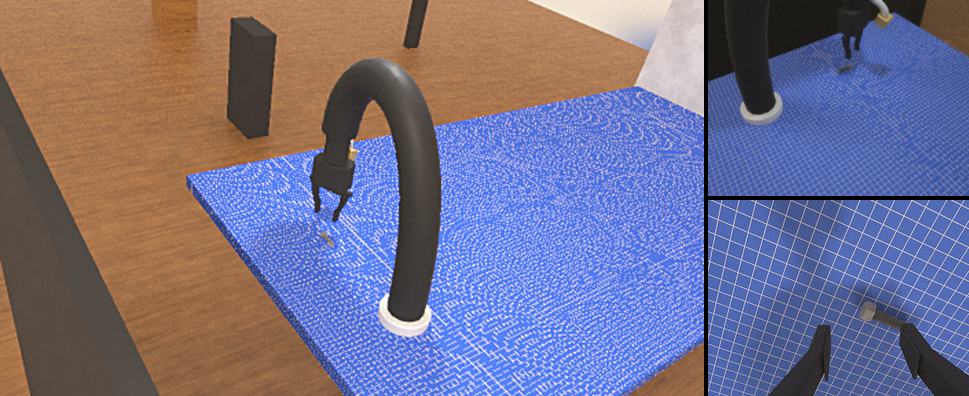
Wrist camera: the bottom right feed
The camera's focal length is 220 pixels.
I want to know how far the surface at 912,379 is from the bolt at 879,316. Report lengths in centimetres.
7.3
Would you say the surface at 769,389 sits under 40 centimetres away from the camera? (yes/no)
Yes.
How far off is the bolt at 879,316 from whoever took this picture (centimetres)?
15.0
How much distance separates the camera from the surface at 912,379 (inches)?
7.2
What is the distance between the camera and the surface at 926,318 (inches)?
6.3
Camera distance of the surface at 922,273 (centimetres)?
14.7
